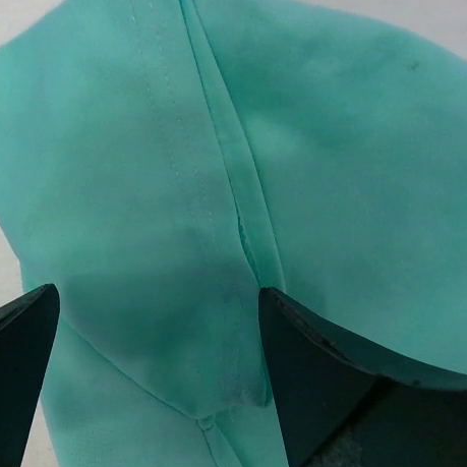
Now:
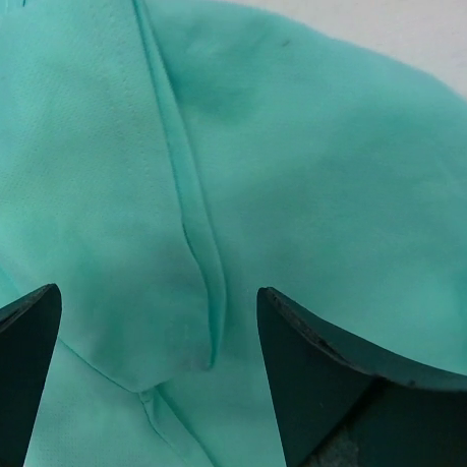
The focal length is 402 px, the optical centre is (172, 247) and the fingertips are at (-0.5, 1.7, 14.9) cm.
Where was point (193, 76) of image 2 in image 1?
[302, 98]
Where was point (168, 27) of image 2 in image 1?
[281, 42]
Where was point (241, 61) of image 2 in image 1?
[359, 82]
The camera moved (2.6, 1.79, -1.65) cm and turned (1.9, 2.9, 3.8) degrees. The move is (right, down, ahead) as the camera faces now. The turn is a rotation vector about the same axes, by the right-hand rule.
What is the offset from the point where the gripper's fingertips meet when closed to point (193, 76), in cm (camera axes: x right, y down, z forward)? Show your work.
Same point in image 1: (302, 98)
Lens distortion: small
Corrected for the turn = (302, 98) rotated by (-1.9, -2.9, -3.8) degrees = (269, 108)
Parallax in x = 269 - 193 = 76 px
Pixels from centre = 269 - 172 = 97 px
Depth = (focal length * move right - pixels from centre * move ahead) / parallax = (402 * 2.6 - 97 * (-1.65)) / 76 = (1045.2 - (-160.05)) / 76 = 1205.25 / 76 = 15.9 cm
Right of the camera = (x - centre x) * depth / focal length = (193 - 172) * 15.9 / 402 = 0.8 cm
Down from the camera = (y - centre y) * depth / focal length = (76 - 247) * 15.9 / 402 = -6.8 cm
Offset = (right, down, depth) - fingertips = (0.8, -6.8, 15.9) - (-0.5, 1.7, 14.9) = (1.3, -8.5, 1.0) cm
Between the fingers? no
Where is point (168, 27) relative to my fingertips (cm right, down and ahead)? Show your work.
Same point in image 1: (281, 42)
Lens distortion: small
Corrected for the turn = (281, 42) rotated by (-1.9, -2.9, -3.8) degrees = (245, 55)
Parallax in x = 245 - 168 = 77 px
Pixels from centre = 245 - 172 = 73 px
Depth = (focal length * move right - pixels from centre * move ahead) / parallax = (402 * 2.6 - 73 * (-1.65)) / 77 = (1045.2 - (-120.45)) / 77 = 1165.65 / 77 = 15.1 cm
Right of the camera = (x - centre x) * depth / focal length = (168 - 172) * 15.1 / 402 = -0.2 cm
Down from the camera = (y - centre y) * depth / focal length = (27 - 247) * 15.1 / 402 = -8.3 cm
Offset = (right, down, depth) - fingertips = (-0.2, -8.3, 15.1) - (-0.5, 1.7, 14.9) = (0.3, -10.0, 0.2) cm
Between the fingers? no
